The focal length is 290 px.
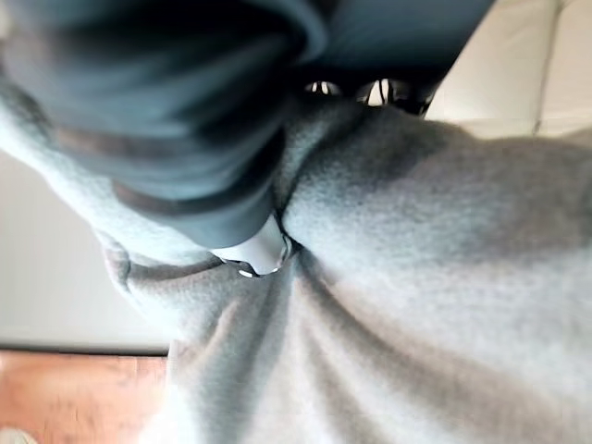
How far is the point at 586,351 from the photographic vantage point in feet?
0.222

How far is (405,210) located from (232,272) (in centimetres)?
5.6

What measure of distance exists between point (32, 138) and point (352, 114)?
70 mm

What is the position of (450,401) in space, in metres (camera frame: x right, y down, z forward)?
(0.044, 0.044, 0.077)

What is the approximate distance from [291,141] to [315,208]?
0.74 inches

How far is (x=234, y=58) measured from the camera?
0.049 meters

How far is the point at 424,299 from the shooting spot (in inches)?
3.15

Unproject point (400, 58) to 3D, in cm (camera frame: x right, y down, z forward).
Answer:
(2.7, -4.1, 6.7)

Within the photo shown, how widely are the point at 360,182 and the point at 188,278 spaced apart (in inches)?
2.41

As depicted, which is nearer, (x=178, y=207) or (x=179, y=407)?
(x=178, y=207)

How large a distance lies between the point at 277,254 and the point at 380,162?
4.0cm

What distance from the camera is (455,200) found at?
71mm

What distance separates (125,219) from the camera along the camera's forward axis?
0.249 feet

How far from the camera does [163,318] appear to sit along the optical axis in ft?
0.328

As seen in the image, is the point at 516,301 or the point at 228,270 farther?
the point at 228,270

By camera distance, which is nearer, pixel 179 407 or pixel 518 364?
pixel 518 364

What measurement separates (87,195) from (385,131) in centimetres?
7.4

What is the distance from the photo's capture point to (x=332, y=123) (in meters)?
0.074

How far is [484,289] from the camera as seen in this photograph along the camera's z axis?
0.245ft

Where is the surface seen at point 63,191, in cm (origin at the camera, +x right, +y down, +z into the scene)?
(-5.2, -1.1, 7.0)

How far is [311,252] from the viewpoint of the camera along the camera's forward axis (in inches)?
3.69
